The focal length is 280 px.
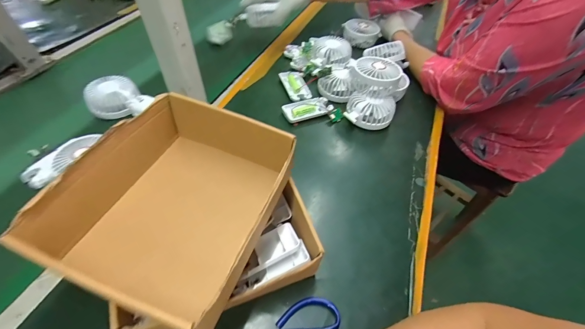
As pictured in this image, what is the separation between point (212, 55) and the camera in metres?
0.674

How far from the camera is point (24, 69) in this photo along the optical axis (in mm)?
600

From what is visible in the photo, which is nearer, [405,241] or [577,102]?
[405,241]

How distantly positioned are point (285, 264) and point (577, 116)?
0.632 m

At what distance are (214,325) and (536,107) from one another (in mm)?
618

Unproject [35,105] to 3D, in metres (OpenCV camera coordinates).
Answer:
(-0.531, -0.122, 0.579)

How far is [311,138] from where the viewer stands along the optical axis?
20.39 inches

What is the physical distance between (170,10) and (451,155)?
2.199 feet

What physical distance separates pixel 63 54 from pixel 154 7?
469mm

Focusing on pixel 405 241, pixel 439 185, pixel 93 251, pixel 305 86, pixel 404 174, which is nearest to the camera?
pixel 93 251

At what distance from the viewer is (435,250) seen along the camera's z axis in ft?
3.577

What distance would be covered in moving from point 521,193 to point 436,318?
129.6cm

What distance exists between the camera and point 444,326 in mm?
274

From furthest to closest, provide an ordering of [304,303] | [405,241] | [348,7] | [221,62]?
1. [348,7]
2. [221,62]
3. [405,241]
4. [304,303]

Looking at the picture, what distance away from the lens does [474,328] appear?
0.263m

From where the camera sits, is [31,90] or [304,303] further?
[31,90]

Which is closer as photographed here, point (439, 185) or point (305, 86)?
point (305, 86)

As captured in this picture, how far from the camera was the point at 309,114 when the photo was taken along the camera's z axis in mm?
533

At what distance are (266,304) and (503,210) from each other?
1.389 m

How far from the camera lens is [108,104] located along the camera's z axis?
50.8 cm

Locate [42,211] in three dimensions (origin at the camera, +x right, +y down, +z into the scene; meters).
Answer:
(-0.220, 0.041, 0.247)

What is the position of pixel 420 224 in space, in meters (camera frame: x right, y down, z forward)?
(0.189, 0.089, 0.415)

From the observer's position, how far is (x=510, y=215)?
4.218 feet
